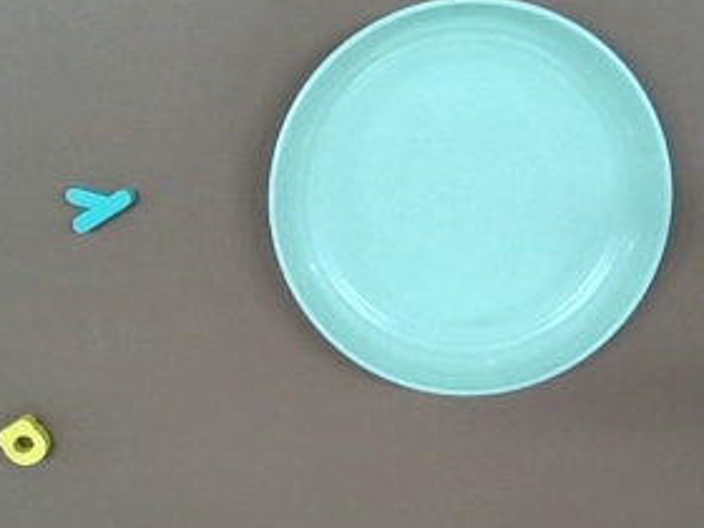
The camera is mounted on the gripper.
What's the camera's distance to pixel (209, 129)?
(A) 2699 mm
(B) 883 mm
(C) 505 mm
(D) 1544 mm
C
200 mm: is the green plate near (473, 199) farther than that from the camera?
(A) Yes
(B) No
A
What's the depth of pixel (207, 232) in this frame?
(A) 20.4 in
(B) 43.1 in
A
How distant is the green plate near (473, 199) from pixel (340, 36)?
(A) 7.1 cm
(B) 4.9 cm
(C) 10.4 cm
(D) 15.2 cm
C
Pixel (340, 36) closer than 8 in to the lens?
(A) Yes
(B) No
B
